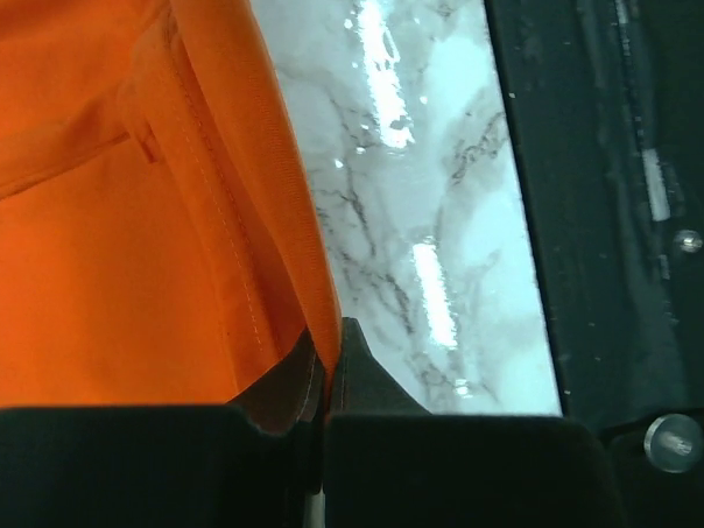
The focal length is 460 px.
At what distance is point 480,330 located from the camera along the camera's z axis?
0.221 meters

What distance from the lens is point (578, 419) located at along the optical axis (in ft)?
0.742

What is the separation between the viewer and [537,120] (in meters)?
0.220

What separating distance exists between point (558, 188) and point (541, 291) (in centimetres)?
5.1

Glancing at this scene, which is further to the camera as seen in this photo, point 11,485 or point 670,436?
point 670,436

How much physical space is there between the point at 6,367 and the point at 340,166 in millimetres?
173

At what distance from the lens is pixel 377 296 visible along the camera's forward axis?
216 millimetres

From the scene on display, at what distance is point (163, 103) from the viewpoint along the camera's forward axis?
18.0 cm

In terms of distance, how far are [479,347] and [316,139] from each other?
0.126 m

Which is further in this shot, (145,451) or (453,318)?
(453,318)

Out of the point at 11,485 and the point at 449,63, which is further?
the point at 449,63

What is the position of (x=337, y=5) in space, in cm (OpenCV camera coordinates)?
(-0.7, -11.9, 21.0)

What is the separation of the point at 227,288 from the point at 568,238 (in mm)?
163

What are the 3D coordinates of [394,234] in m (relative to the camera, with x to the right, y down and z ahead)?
(0.020, -0.014, 0.216)

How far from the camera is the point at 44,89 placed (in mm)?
193

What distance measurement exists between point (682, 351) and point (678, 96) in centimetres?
12.8

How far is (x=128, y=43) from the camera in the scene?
19.1cm

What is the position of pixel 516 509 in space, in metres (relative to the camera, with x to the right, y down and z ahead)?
(0.011, 0.016, 0.029)

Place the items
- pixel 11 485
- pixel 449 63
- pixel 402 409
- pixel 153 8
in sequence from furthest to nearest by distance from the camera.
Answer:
pixel 449 63 > pixel 153 8 > pixel 402 409 > pixel 11 485

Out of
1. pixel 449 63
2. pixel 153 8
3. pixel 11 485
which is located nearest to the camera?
pixel 11 485

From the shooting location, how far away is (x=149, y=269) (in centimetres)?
19.7

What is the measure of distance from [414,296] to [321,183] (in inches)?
2.71

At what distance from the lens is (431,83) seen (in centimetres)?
21.5
